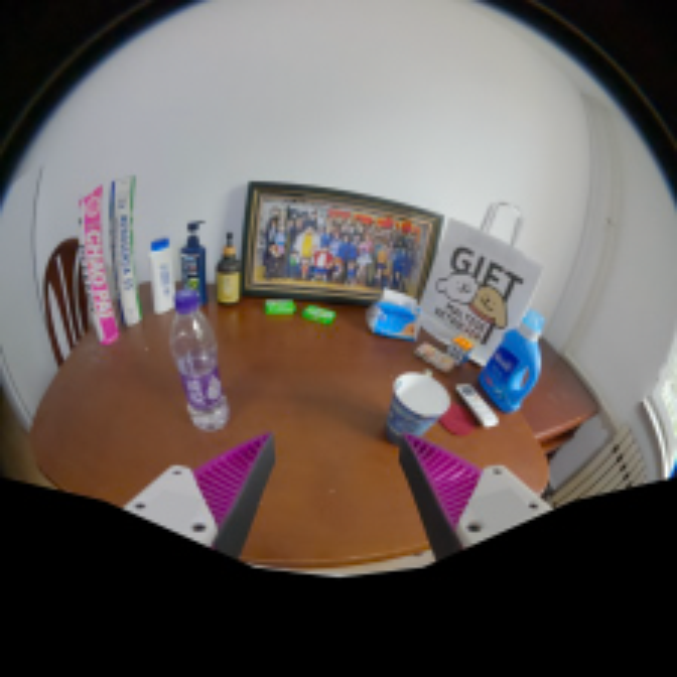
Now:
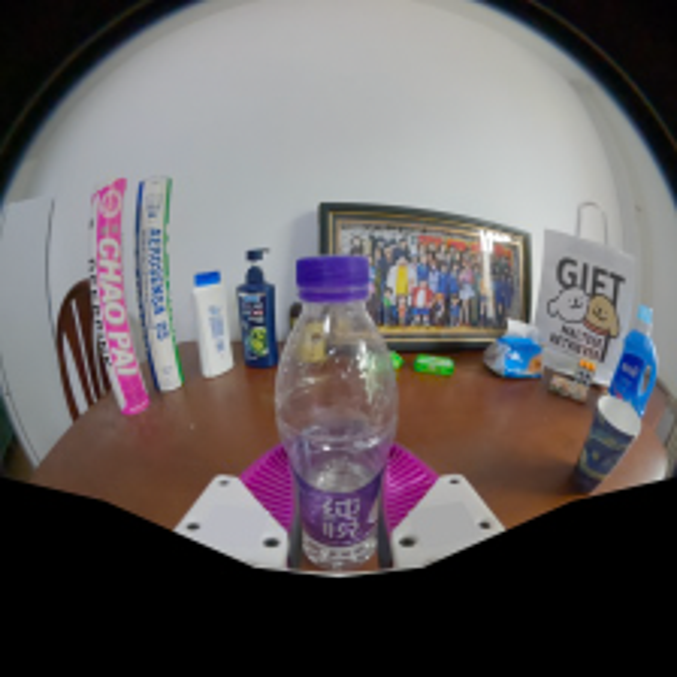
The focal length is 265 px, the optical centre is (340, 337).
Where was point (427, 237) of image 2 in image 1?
[336, 211]
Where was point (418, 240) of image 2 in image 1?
[327, 213]
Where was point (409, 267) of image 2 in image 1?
[314, 235]
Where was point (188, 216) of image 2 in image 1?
[151, 184]
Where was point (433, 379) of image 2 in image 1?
[313, 326]
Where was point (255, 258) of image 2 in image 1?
[194, 228]
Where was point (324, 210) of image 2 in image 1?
[251, 186]
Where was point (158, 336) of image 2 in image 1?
[125, 288]
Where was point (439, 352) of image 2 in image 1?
[331, 304]
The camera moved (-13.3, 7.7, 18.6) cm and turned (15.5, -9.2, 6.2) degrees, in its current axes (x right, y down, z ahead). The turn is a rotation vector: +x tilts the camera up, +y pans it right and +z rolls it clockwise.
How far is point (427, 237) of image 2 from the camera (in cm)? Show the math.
In image 1: (336, 211)
Lens distortion: too large to triangulate
Estimated depth ≈ 58.6 cm
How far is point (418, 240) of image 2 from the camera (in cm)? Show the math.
In image 1: (327, 213)
Lens distortion: too large to triangulate
Estimated depth ≈ 58.5 cm
